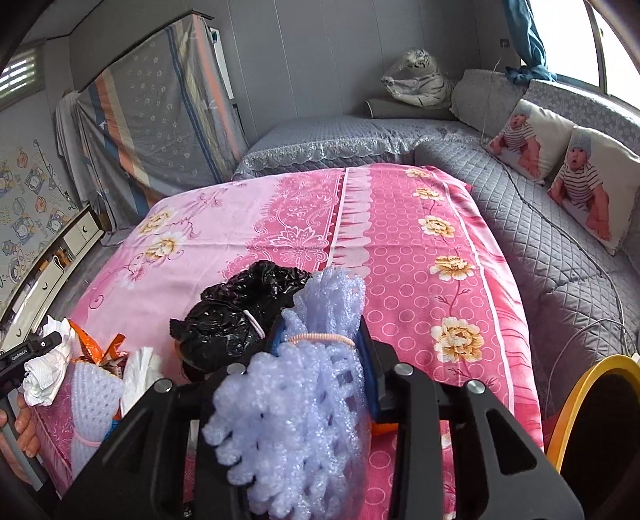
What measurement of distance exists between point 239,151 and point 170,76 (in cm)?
87.2

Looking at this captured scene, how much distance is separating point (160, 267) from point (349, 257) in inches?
11.79

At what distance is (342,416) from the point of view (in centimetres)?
6.6

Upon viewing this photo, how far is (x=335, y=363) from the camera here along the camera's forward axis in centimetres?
8.5

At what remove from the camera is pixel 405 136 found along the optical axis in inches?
45.66

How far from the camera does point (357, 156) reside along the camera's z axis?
1162mm

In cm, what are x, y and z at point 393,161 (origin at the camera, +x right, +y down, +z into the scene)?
(37.7, -50.7, 116.2)

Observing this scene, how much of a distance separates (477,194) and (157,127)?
82.88 inches

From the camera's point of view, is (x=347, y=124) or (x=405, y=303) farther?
(x=347, y=124)

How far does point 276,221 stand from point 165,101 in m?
1.813

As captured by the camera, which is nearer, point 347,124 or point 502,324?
point 502,324

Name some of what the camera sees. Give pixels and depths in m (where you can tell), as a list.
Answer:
- lilac foam net (288, 412)
- black plastic bag (232, 316): 0.189 m
- yellow-rimmed bin (594, 424)
- grey quilted sofa (542, 247)

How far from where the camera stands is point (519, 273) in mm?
415

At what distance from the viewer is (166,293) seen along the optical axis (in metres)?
0.296

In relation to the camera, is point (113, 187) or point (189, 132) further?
point (113, 187)

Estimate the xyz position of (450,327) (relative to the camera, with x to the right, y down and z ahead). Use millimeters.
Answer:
(116, 60, 192)

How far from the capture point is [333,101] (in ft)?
5.911

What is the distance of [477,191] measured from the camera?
621mm
